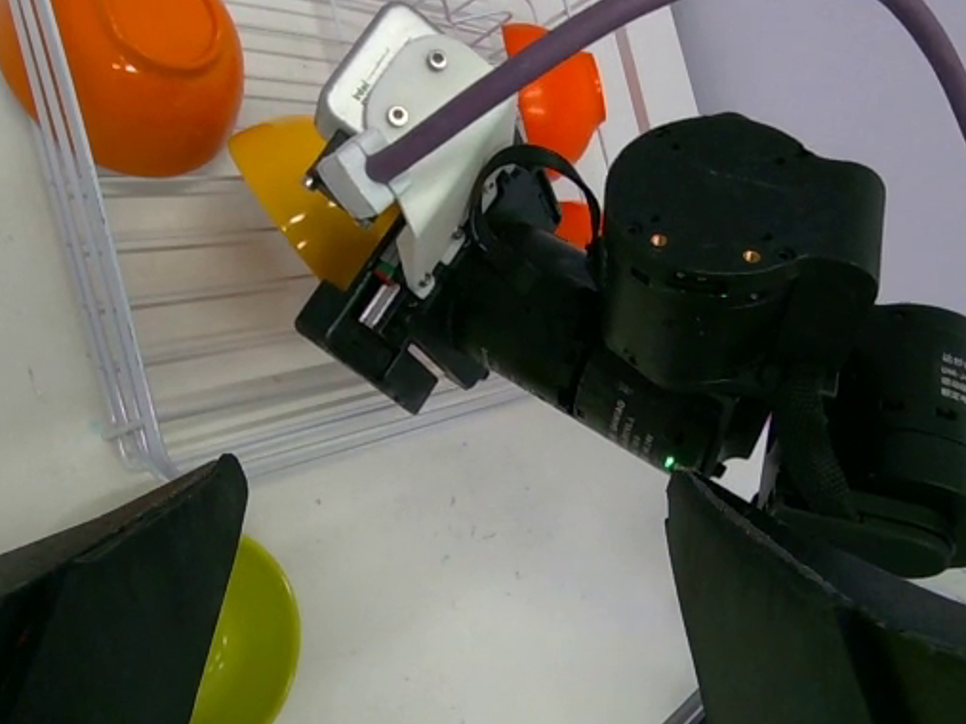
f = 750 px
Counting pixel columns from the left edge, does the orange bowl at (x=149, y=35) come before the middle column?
yes

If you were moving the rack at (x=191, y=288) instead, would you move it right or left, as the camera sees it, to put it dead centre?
right

